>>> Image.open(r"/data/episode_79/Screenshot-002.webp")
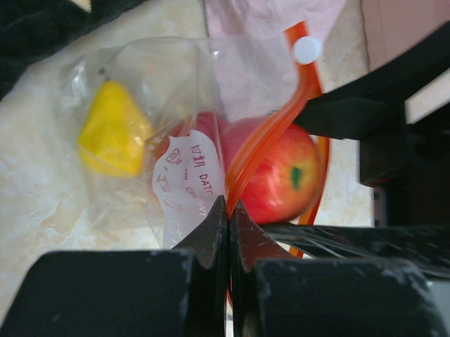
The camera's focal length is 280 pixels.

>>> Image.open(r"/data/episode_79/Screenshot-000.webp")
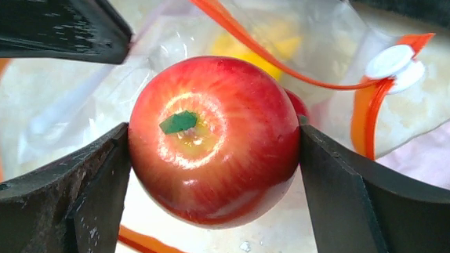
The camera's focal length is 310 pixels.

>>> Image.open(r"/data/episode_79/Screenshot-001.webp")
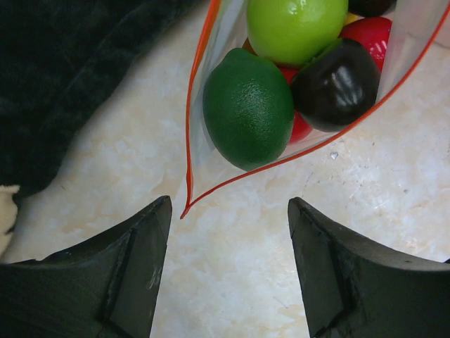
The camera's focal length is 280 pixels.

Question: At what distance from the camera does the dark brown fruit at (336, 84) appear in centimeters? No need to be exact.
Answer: 18 centimeters

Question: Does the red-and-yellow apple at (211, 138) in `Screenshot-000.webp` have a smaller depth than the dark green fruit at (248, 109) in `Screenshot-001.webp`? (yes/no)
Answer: Yes

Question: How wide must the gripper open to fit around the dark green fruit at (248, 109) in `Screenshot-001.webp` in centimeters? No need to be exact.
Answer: 7 centimeters

